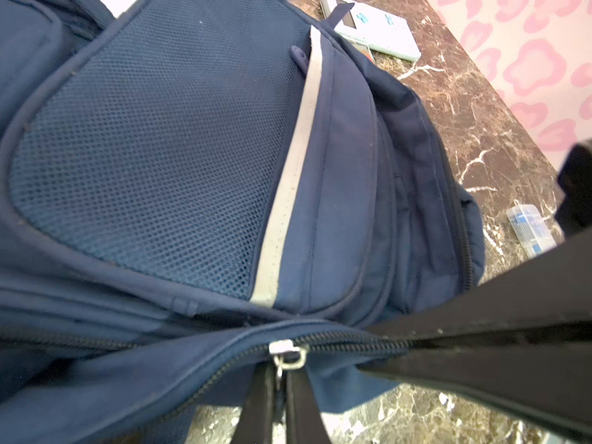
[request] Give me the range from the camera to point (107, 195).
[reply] 80 mm
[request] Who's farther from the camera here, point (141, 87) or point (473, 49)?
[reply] point (473, 49)
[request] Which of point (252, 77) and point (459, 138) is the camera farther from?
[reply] point (459, 138)
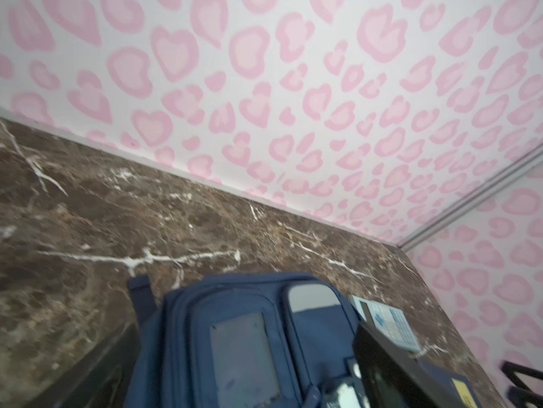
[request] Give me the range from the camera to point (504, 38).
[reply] 478 mm
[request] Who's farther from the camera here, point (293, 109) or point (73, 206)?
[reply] point (293, 109)
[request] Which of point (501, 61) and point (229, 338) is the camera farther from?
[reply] point (501, 61)
